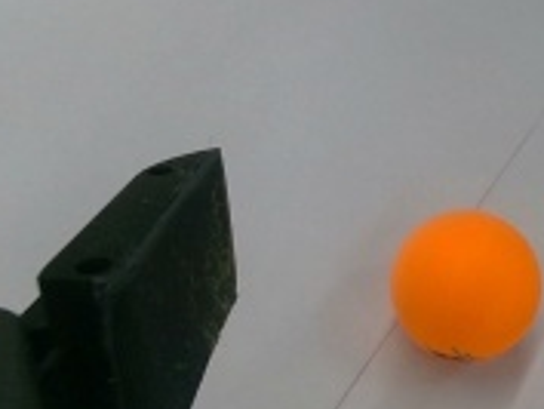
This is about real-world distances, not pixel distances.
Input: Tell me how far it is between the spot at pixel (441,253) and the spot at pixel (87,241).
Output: Approximately 0.096 m.
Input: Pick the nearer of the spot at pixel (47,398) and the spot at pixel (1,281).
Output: The spot at pixel (47,398).
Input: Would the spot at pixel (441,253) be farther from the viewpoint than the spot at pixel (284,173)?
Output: No.
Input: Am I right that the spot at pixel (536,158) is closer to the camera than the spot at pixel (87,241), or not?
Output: No.
